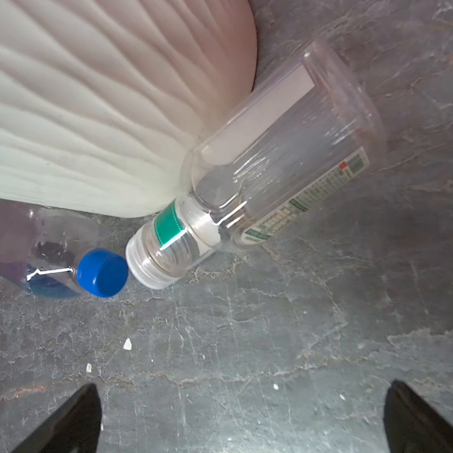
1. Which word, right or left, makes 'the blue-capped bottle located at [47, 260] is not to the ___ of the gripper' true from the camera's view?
Right
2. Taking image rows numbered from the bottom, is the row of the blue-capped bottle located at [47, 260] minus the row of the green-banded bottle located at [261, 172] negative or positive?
Negative
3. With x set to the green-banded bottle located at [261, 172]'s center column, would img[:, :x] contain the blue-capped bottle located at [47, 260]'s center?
Yes
